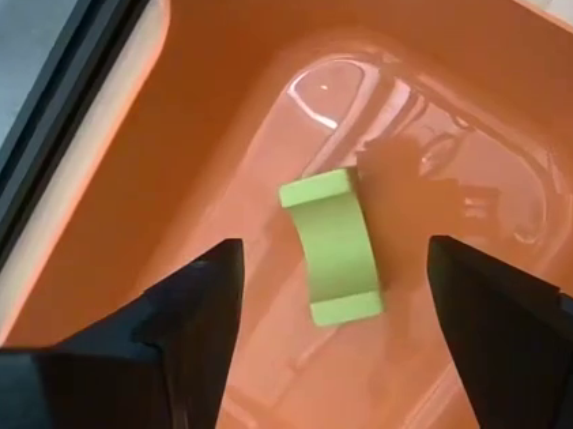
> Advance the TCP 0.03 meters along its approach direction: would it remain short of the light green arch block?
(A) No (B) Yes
B
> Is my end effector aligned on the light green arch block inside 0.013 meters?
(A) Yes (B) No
B
